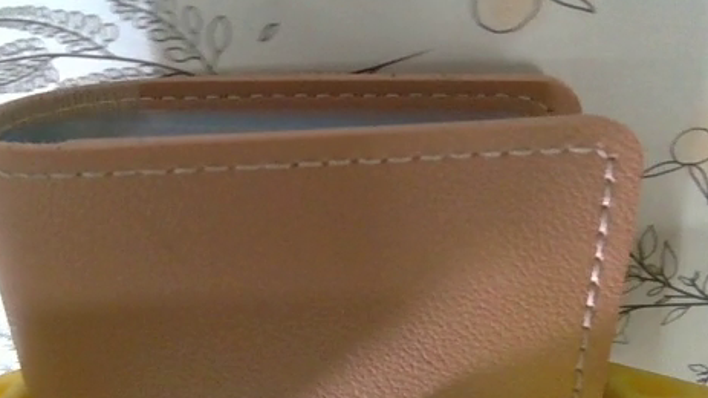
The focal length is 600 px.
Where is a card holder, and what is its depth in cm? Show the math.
Pixel: (289, 293)
Edges: (5, 304), (617, 304)
Apparent span = 617 − 5 = 612 px
True span ≈ 6.8 cm
Distance from the camera = focal length × true span / apparent span = 600 × 6.8 / 612 = 6.7 cm
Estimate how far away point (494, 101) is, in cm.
8.0
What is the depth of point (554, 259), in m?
0.063
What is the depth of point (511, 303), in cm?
6.4
